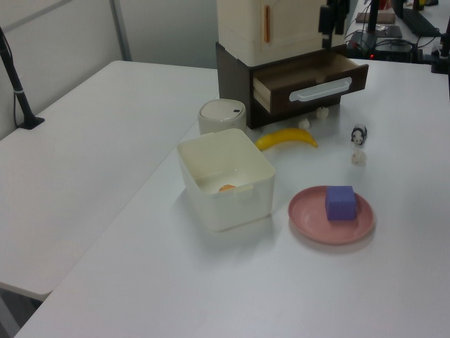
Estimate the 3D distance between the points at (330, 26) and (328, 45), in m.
0.046
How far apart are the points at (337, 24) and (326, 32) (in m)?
0.121
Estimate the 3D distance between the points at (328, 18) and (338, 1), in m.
0.061
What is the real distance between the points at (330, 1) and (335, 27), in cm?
12.1
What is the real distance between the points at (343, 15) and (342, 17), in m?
0.012
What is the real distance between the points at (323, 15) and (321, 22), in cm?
1.8
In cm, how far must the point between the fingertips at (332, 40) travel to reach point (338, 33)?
4.3
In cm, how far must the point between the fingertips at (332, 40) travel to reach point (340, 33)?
4.3
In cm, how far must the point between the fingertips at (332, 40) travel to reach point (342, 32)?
4.5
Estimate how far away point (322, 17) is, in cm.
97.0
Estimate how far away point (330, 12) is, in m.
0.956
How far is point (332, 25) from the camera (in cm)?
99.2
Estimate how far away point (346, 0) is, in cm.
104.8
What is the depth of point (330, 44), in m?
1.019
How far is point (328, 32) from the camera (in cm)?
98.0
